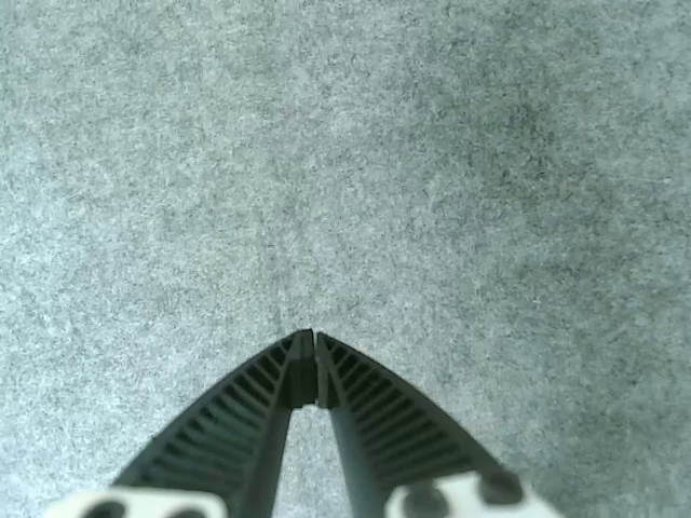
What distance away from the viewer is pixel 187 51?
0.27 meters

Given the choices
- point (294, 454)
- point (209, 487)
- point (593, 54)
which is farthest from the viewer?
point (294, 454)

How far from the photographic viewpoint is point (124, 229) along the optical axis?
0.28m

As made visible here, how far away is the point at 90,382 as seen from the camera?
0.954 ft

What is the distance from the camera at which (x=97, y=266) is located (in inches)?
11.24

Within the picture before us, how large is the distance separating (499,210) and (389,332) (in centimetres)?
8.8

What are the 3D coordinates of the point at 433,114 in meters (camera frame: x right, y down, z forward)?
(0.047, -0.077, 0.258)

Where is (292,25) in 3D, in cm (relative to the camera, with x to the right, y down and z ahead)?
(-2.8, -12.6, 26.3)

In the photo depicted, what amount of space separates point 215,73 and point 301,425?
0.20m

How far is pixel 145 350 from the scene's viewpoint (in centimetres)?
28.5

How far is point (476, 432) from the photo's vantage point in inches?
10.46

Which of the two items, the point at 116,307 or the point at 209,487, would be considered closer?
the point at 209,487

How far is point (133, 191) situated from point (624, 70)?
10.61 inches

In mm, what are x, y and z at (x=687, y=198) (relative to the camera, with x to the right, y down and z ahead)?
(173, -31, 245)

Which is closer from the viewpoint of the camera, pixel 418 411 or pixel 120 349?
pixel 418 411

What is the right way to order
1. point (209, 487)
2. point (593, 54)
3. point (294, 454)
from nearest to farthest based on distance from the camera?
1. point (209, 487)
2. point (593, 54)
3. point (294, 454)

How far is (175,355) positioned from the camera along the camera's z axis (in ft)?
0.93

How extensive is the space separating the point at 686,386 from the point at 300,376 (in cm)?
23.2

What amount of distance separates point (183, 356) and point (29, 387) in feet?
0.33

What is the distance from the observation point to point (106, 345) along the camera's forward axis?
28.8cm

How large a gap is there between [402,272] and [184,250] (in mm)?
124

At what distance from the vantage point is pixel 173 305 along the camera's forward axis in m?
0.28
